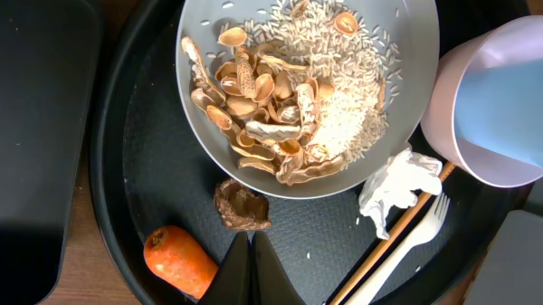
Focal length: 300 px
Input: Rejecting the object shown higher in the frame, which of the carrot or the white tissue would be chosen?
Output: the carrot
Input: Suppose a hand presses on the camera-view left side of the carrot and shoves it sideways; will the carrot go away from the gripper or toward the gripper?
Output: toward the gripper
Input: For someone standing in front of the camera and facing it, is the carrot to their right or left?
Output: right
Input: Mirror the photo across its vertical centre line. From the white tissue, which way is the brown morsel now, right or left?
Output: right
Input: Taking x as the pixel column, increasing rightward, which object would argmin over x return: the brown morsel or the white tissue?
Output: the brown morsel
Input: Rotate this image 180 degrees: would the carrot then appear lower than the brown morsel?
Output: no
